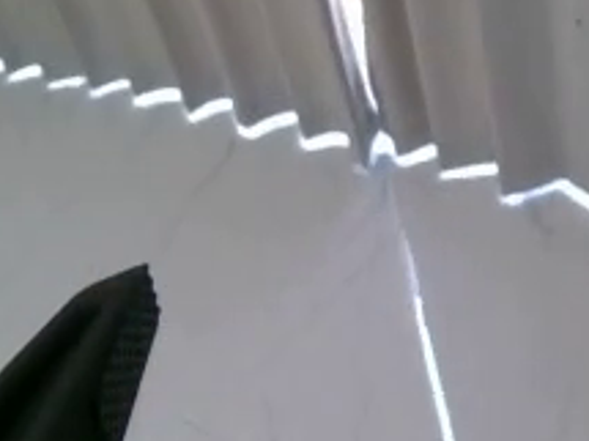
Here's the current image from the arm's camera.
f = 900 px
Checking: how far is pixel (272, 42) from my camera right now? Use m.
1.818 m
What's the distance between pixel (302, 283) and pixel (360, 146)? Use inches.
14.1 in
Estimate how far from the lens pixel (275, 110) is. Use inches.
77.9 in
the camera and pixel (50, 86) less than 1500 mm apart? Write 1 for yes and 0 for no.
0
